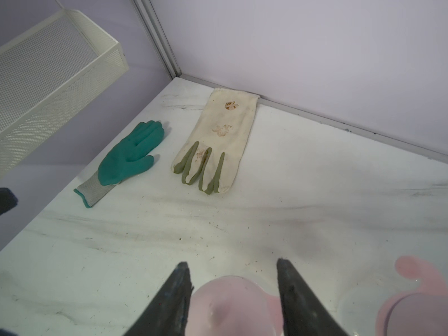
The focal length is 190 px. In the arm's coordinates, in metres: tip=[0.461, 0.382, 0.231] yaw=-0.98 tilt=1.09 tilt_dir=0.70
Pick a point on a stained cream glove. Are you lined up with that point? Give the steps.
Stained cream glove: pixel (219, 139)
Where the gripper would land, going straight down: (263, 294)
Error right in the picture ≈ -0.070 m
Error up in the picture ≈ 0.260 m
Picture right, in the arm's axes = (cos(yaw), sin(yaw)) = (cos(-0.98), sin(-0.98)) = (0.557, -0.830)
Picture up, in the arm's axes = (-sin(yaw), cos(yaw)) = (0.830, 0.557)
Move = error right × picture right + error up × picture up = -0.070 × (0.557, -0.830) + 0.260 × (0.830, 0.557) = (0.177, 0.203) m
Target = tip + move = (0.461, 0.382) + (0.177, 0.203) = (0.638, 0.585) m
Distance to move = √(0.177² + 0.203²) = 0.269 m
Lined up (within 0.02 m)? 0.269 ≥ 0.02, so no
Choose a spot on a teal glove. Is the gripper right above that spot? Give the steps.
Teal glove: pixel (129, 154)
Where the gripper would land, going straight down: (263, 294)
Error right in the picture ≈ -0.277 m
Error up in the picture ≈ 0.246 m
Picture right, in the arm's axes = (cos(yaw), sin(yaw)) = (cos(-0.98), sin(-0.98)) = (0.557, -0.830)
Picture up, in the arm's axes = (-sin(yaw), cos(yaw)) = (0.830, 0.557)
Move = error right × picture right + error up × picture up = -0.277 × (0.557, -0.830) + 0.246 × (0.830, 0.557) = (0.050, 0.367) m
Target = tip + move = (0.461, 0.382) + (0.050, 0.367) = (0.511, 0.749) m
Distance to move = √(0.050² + 0.367²) = 0.370 m
Lined up (within 0.02 m)? 0.370 ≥ 0.02, so no
